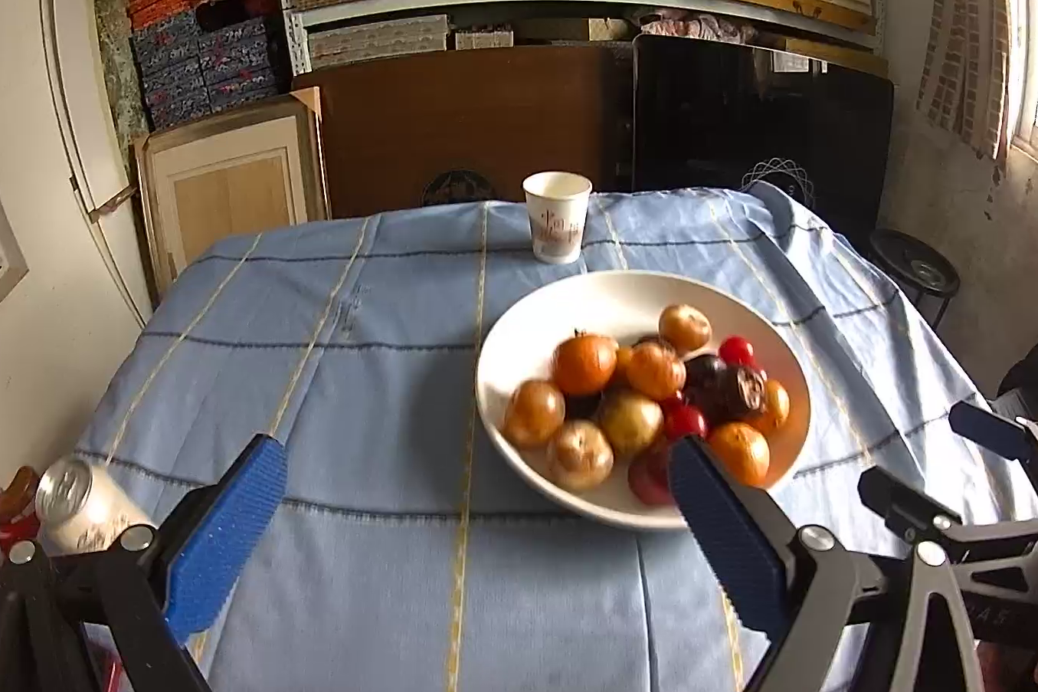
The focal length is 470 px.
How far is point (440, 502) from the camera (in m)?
0.291
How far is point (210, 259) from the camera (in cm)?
57.4
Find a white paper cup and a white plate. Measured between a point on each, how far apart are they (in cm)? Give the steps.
White paper cup: pixel (558, 196), depth ≈ 50.8 cm
White plate: pixel (617, 303), depth ≈ 42.0 cm
Offset in the image plane ≈ 12.6 cm
Depth offset = 50.8 − 42.0 = 8.8 cm
Distance = √(offset in the image plane² + depth offset²) = √(12.6² + 8.8²) = 15.4 cm
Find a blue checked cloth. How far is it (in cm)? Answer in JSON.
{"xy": [600, 656], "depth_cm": 19.9}
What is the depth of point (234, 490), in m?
0.083
